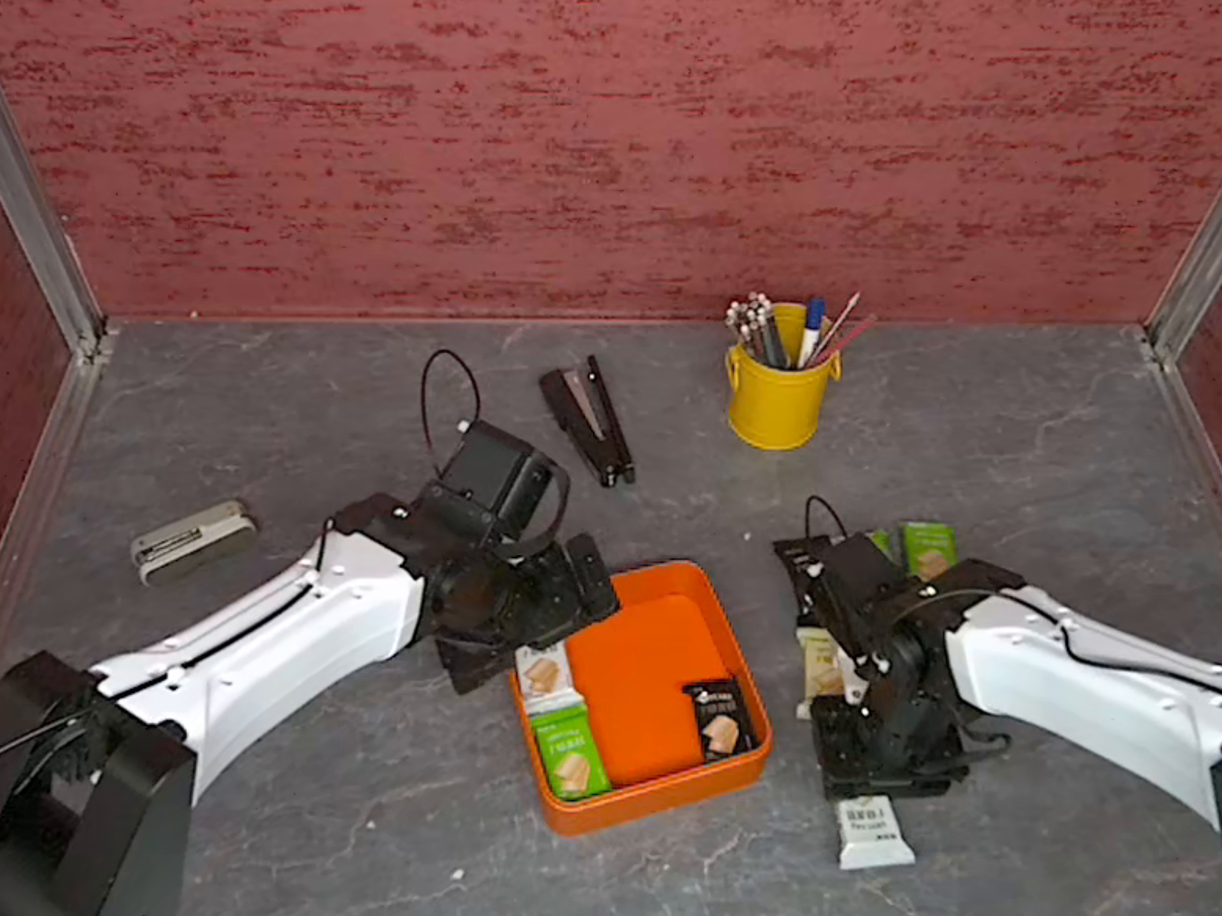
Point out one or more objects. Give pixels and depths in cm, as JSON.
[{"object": "pens in cup", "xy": [802, 331], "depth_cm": 109.7}, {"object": "yellow pen cup", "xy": [775, 408], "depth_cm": 111.3}]
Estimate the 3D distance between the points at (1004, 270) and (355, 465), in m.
0.709
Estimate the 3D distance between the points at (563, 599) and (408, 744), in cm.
23.6
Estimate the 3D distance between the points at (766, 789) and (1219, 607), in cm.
46.0
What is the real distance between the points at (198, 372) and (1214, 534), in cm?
103.0
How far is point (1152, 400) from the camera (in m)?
1.212
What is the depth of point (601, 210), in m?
1.151
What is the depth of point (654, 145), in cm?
109.2
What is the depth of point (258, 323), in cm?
123.8
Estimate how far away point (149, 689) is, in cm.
48.9
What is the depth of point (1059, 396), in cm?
118.8
